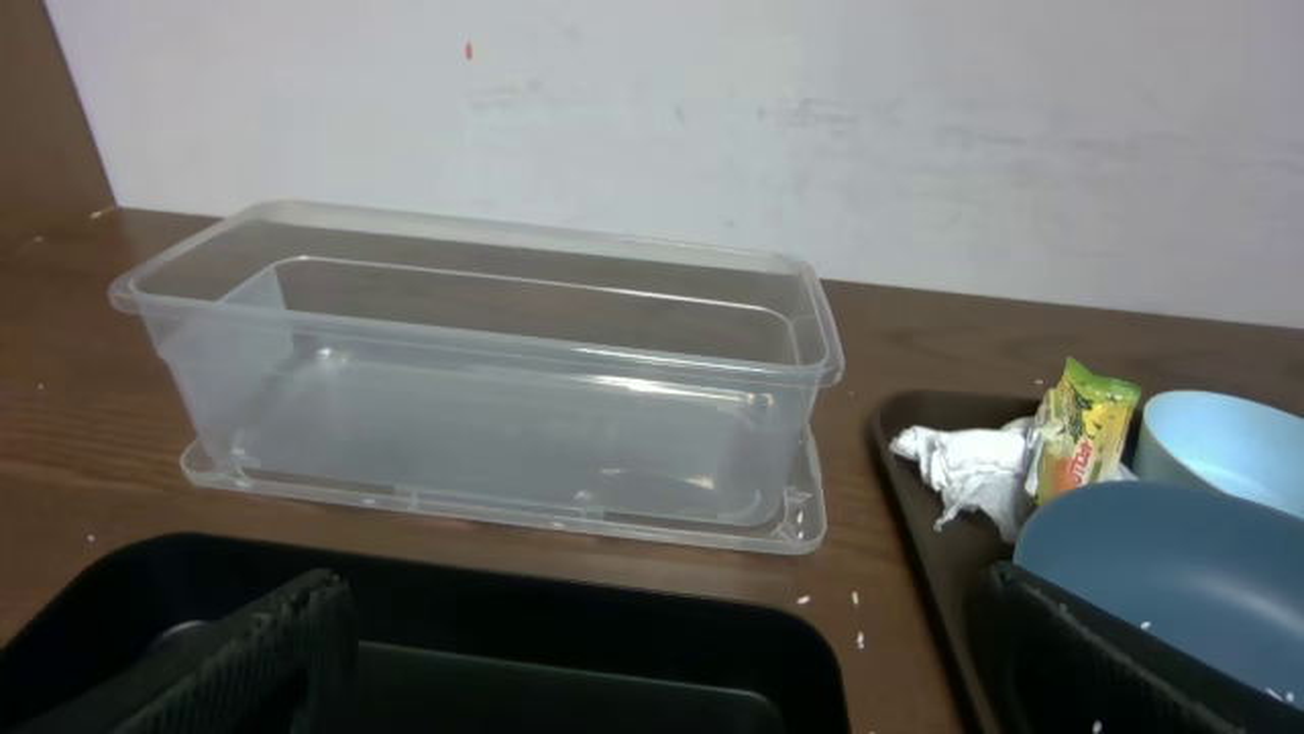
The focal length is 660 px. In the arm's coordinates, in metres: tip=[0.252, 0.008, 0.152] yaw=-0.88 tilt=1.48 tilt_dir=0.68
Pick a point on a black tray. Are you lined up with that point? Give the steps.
Black tray: at (496, 651)
Going straight down, the gripper lands: below the picture
Offset right in the picture ≈ -0.046 m
Offset up in the picture ≈ 0.101 m
Picture right, in the arm's axes = (cos(yaw), sin(yaw)) = (cos(-0.88), sin(-0.88)) = (0.637, -0.771)
Picture up, in the arm's axes = (-sin(yaw), cos(yaw)) = (0.771, 0.637)
Move = offset right × picture right + offset up × picture up = -0.046 × (0.637, -0.771) + 0.101 × (0.771, 0.637) = (0.049, 0.100) m
New position = tip + move = (0.252, 0.008) + (0.049, 0.100) = (0.301, 0.108) m
Length of the move = √(0.049² + 0.100²) = 0.111 m
Lined up (within 0.02 m)? 0.111 ≥ 0.02, so no
